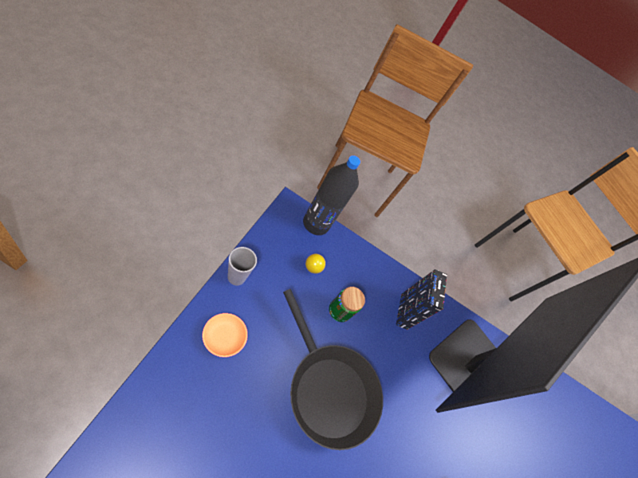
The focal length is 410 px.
- What depth would a depth sensor at the camera report for the pan located at [334, 392] (meters)? Format: JSON
- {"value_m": 1.032}
- Is the bowl located at [225, 334] farther from the camera than the spot at [2, 431]? Format: JSON
- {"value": false}
- If you measured from the camera, would the bottle located at [332, 197] or the spot at [470, 332] be closer? Format: JSON
- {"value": "bottle located at [332, 197]"}
- If I'm looking through this camera, how far away is the cup located at [241, 263] (meters)? Format: JSON
- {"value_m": 1.079}
